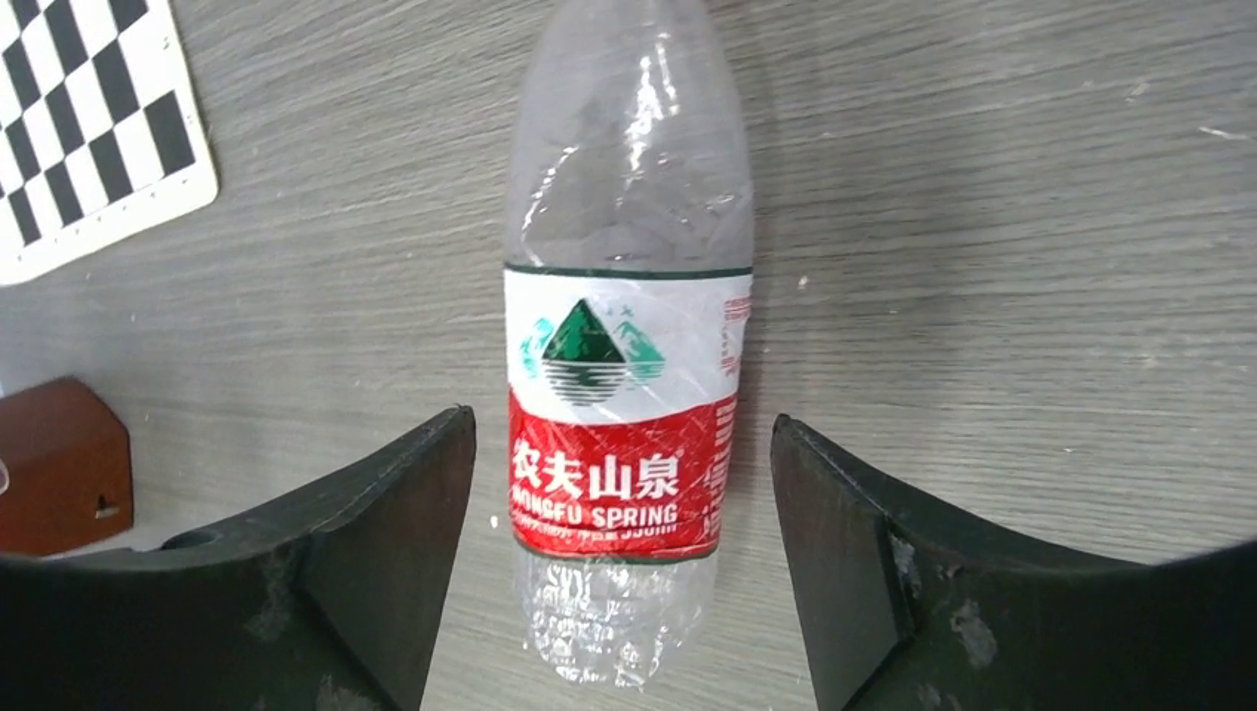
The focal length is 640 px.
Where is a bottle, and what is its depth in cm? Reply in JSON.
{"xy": [630, 215], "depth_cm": 14.0}
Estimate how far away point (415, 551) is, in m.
0.11
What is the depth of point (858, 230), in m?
0.18
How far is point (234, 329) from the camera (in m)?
0.35
